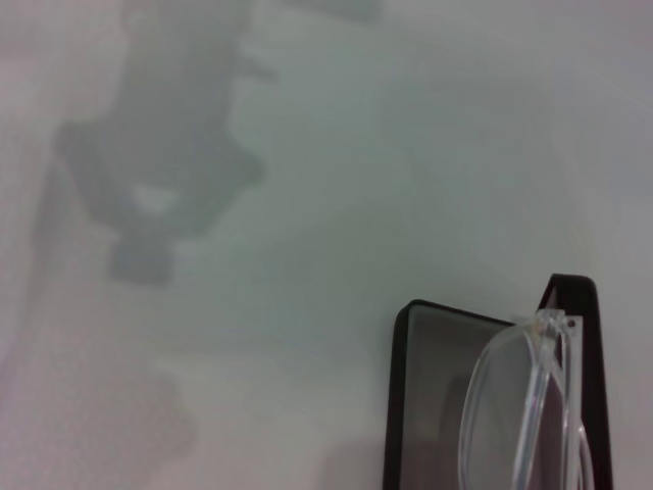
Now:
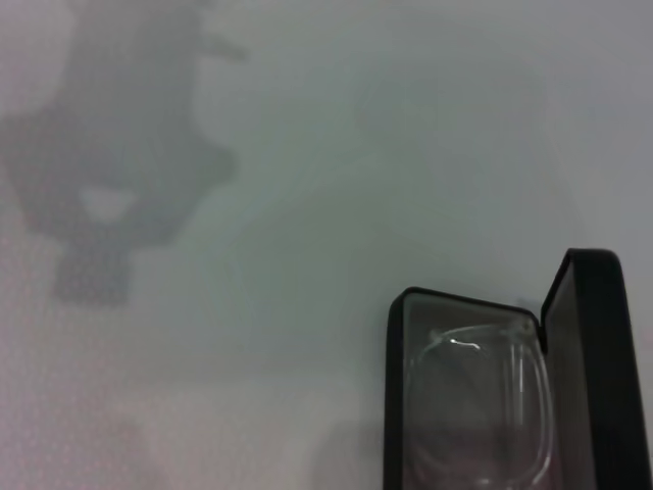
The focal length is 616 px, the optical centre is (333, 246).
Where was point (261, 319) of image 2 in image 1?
[280, 319]
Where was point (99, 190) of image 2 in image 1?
[142, 195]
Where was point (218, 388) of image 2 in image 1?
[240, 379]
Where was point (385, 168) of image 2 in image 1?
[399, 187]
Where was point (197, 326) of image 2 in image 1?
[223, 322]
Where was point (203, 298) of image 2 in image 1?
[229, 297]
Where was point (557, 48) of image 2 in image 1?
[566, 81]
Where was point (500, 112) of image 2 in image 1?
[509, 140]
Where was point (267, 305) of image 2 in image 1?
[286, 307]
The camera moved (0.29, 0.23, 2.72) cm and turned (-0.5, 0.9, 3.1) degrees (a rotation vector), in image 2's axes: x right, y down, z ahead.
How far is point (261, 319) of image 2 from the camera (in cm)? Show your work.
Same point in image 1: (280, 319)
Lens distortion: small
Corrected for the turn = (280, 319) rotated by (0.5, -0.9, -3.1) degrees = (274, 317)
Shift in x = 274 - 261 = 13 px
Pixels from centre = 274 - 333 = -59 px
Depth = (focal length * move right - pixels from centre * move ahead) / shift = (616 * 0.29 - (-59) * 2.72) / 13 = (178.64 - (-160.48)) / 13 = 339.12 / 13 = 26.1 cm
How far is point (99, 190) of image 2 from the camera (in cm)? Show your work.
Same point in image 1: (142, 195)
Lens distortion: small
Corrected for the turn = (142, 195) rotated by (0.5, -0.9, -3.1) degrees = (129, 200)
Shift in x = 129 - 99 = 30 px
Pixels from centre = 129 - 333 = -204 px
Depth = (focal length * move right - pixels from centre * move ahead) / shift = (616 * 0.29 - (-204) * 2.72) / 30 = (178.64 - (-554.88)) / 30 = 733.52 / 30 = 24.5 cm
